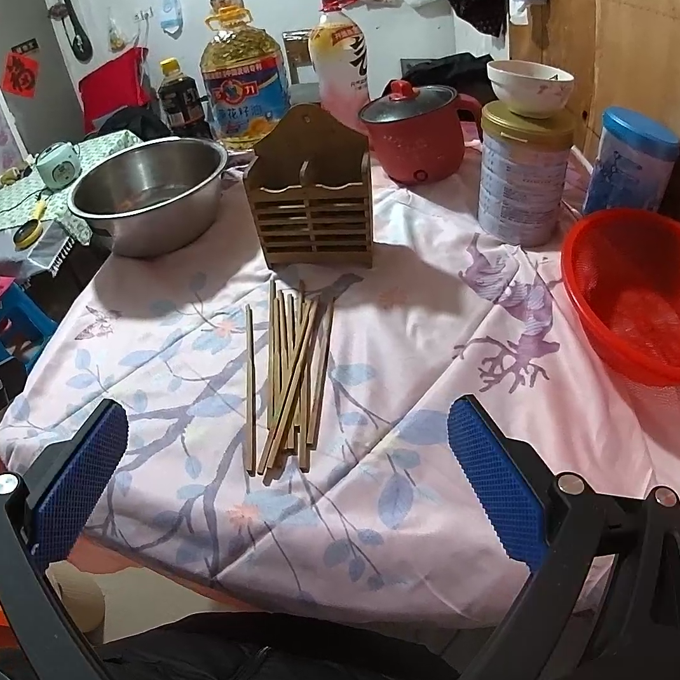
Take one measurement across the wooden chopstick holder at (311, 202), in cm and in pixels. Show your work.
True size ≈ 14.6 cm
Edges: (245, 188), (371, 185)
Size in the image = √((371 - 245)² + (188 - 185)²) = 126 px
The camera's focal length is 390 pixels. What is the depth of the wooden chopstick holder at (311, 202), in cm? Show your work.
Depth = focal length × true size / size in the image = 390 × 14.6 / 126 = 45.2 cm
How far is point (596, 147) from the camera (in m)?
0.586
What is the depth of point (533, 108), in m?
0.364
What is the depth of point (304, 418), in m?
0.352
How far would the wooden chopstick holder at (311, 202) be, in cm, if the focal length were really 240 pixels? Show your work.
Depth = focal length × true size / size in the image = 240 × 14.6 / 126 = 27.8 cm
